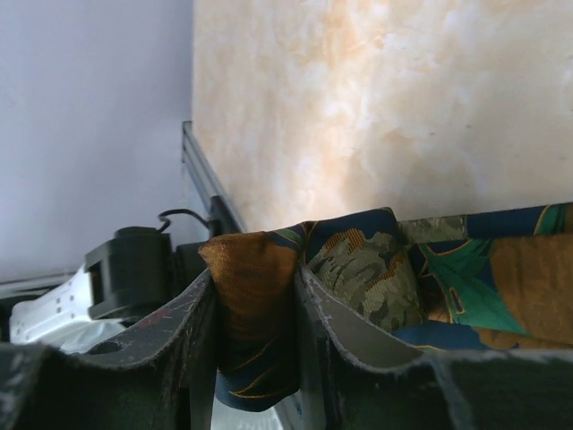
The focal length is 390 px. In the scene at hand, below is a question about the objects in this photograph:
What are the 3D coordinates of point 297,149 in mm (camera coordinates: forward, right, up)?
(281, 8, 47)

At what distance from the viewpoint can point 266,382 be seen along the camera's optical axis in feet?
0.400

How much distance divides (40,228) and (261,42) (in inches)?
21.02

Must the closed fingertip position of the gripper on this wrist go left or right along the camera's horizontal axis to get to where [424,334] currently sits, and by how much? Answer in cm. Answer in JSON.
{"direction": "right", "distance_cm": 6.1}

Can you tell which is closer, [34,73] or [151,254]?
[151,254]

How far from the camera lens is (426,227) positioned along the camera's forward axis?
165mm

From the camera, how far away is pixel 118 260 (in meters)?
0.350

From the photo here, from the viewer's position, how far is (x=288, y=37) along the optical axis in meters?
0.272

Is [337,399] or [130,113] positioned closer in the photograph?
[337,399]

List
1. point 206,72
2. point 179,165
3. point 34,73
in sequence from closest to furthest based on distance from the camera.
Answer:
point 206,72 < point 34,73 < point 179,165

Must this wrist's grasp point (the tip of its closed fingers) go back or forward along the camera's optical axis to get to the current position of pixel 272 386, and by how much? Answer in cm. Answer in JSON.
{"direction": "back", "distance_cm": 2.6}

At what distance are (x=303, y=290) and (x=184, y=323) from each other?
4.0 centimetres

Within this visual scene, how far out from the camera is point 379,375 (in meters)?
0.042

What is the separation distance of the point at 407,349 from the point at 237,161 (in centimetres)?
34.9

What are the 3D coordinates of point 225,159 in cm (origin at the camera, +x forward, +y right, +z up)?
(44.4, -7.1, 6.4)

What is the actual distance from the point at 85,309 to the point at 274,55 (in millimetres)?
291

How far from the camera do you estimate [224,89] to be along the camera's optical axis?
0.418m

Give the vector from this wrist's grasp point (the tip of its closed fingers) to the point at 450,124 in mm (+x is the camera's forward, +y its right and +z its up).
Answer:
(9, 76, 57)

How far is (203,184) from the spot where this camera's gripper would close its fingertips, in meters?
0.415

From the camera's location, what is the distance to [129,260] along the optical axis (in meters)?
0.351

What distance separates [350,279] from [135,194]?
0.601 meters

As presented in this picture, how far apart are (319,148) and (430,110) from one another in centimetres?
9.6

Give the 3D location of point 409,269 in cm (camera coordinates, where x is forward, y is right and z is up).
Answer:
(15.9, 5.0, -2.2)

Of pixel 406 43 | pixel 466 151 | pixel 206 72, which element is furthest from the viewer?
pixel 206 72

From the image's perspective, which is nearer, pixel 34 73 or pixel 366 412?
pixel 366 412

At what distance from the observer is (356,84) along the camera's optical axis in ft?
0.684

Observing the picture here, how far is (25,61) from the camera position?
1.630 ft
